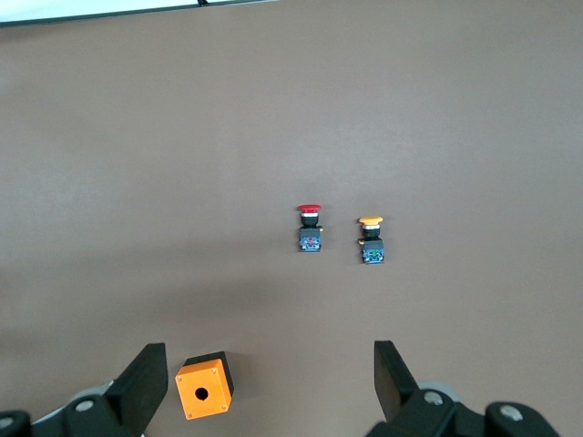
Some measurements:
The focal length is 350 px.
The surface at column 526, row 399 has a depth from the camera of 63.7 cm.
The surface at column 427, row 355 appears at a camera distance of 63.1 cm.
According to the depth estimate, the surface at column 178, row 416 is 64.3 cm from the camera.
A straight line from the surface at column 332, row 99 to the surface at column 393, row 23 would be 16.1 cm long.
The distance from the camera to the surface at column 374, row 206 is 61.0 cm.
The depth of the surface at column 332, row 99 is 59.4 cm.
